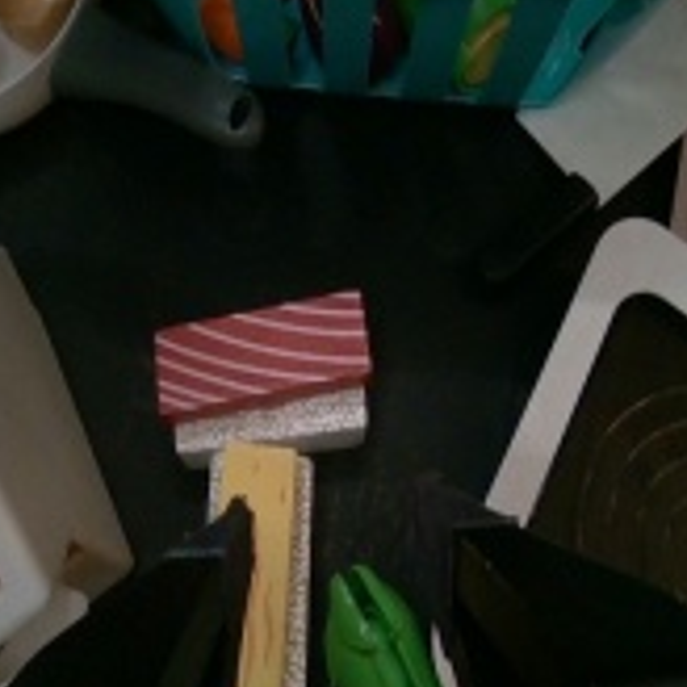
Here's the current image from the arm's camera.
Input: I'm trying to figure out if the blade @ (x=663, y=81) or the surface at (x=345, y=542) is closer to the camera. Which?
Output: The surface at (x=345, y=542).
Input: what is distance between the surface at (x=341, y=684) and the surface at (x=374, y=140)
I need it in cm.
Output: About 17.3 cm.
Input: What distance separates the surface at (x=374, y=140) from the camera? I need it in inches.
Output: About 11.6 in.
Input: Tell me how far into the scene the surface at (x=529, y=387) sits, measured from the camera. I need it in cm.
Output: About 26.7 cm.
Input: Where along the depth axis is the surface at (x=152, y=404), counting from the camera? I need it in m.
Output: About 0.260 m.
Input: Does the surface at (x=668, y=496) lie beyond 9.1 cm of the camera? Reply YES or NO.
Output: YES.
